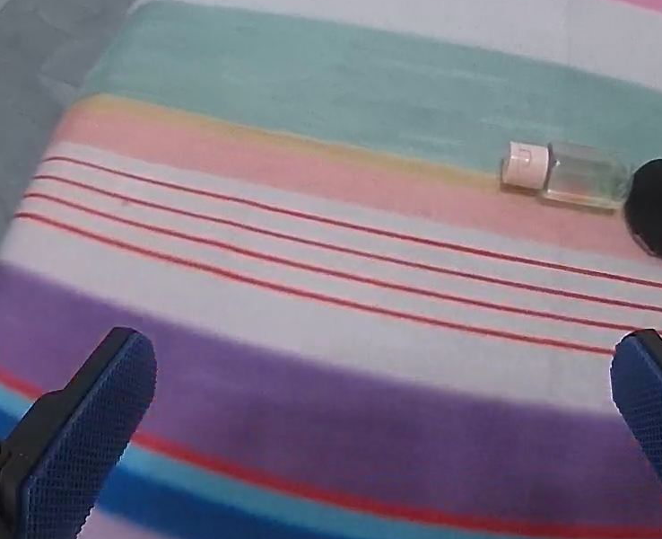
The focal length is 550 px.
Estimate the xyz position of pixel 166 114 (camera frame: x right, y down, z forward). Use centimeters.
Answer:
(-9.1, -8.1, 28.2)

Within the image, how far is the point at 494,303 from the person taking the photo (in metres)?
0.235

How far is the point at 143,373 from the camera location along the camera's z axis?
0.112 m

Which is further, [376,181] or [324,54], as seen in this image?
[324,54]

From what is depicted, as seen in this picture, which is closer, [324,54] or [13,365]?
[13,365]

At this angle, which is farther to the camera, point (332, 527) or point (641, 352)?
point (332, 527)

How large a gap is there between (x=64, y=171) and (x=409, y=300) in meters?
0.192

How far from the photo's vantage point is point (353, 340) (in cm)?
23.2

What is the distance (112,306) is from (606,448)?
0.226 metres

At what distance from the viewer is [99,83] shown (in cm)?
29.7

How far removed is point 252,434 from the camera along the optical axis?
0.218 metres

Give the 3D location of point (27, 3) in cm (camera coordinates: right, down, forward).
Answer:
(-71.2, -56.4, 101.0)

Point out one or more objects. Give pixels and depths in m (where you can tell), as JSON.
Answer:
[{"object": "small clear bottle", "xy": [580, 179]}, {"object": "striped cloth", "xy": [387, 289], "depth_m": 0.240}]

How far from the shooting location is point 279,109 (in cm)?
28.1

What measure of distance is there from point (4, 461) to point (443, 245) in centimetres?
20.7

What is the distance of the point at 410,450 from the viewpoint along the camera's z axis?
0.213 meters

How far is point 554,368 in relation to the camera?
0.222 m

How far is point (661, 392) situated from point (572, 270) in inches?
6.38
